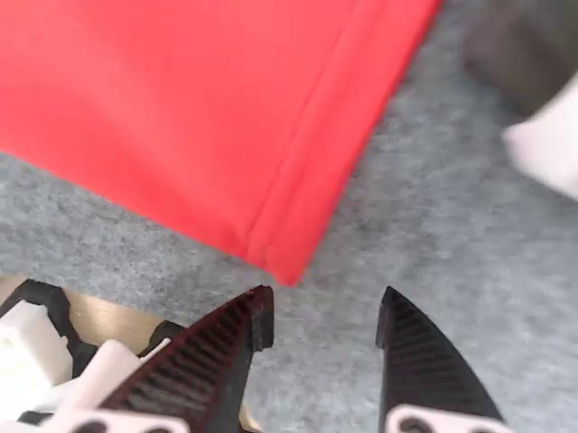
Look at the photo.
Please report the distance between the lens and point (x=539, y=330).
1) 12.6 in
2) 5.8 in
2)
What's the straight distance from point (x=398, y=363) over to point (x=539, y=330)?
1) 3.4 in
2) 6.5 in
1)
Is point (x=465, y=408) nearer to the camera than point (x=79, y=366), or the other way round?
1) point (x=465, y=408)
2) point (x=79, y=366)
1)
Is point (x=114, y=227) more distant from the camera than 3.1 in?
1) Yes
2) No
1)
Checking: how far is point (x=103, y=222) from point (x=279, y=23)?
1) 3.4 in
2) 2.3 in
1)
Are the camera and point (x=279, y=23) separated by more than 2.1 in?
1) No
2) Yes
2)
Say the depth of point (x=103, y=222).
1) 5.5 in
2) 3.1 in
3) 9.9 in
1)
